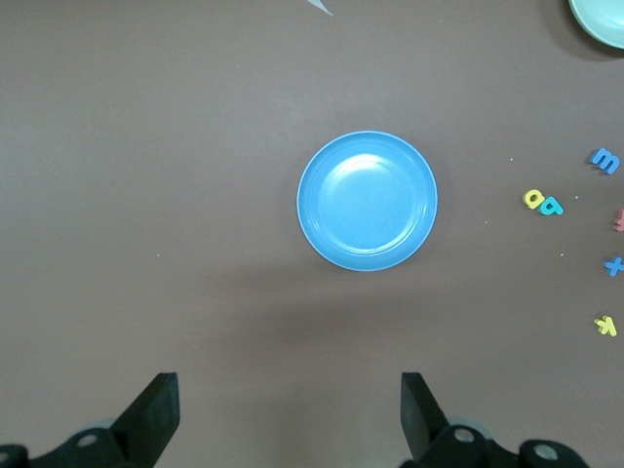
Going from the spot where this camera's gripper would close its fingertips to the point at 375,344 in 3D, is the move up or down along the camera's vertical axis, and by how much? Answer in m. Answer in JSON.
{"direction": "down", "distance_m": 0.104}

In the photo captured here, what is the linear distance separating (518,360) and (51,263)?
29.26 inches

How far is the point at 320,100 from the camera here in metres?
0.534

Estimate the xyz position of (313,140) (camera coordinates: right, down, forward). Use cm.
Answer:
(-0.2, -14.0, 54.3)

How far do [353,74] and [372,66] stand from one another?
0.029 meters

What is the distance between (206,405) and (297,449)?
0.554 ft

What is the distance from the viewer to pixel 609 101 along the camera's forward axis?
526 mm

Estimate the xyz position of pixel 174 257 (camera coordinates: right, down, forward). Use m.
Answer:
(-0.215, 0.030, 0.574)

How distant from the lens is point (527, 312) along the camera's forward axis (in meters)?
0.575

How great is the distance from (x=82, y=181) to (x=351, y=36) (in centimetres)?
44.4

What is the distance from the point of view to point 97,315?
0.592 m

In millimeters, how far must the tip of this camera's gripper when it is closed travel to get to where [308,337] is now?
435

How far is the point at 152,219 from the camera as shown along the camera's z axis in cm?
56.6

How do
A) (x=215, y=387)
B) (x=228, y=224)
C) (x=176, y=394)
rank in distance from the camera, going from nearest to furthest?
1. (x=176, y=394)
2. (x=228, y=224)
3. (x=215, y=387)

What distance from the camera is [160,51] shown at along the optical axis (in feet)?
1.729

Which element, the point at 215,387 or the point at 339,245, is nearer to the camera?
the point at 339,245

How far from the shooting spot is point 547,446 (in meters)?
0.096

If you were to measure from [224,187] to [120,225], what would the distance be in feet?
0.561

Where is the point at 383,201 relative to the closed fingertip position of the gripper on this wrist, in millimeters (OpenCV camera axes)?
(110, -116, 383)

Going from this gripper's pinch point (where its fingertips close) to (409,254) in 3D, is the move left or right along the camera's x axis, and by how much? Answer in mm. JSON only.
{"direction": "right", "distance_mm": 145}

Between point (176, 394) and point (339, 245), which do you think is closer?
point (176, 394)

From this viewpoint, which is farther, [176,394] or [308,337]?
[308,337]

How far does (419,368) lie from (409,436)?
497 millimetres

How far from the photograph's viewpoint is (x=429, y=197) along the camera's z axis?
53.1 cm

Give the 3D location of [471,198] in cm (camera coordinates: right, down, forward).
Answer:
(22.8, -5.8, 55.0)

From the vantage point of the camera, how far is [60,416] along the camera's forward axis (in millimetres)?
622

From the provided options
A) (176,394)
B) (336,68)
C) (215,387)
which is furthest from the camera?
(215,387)
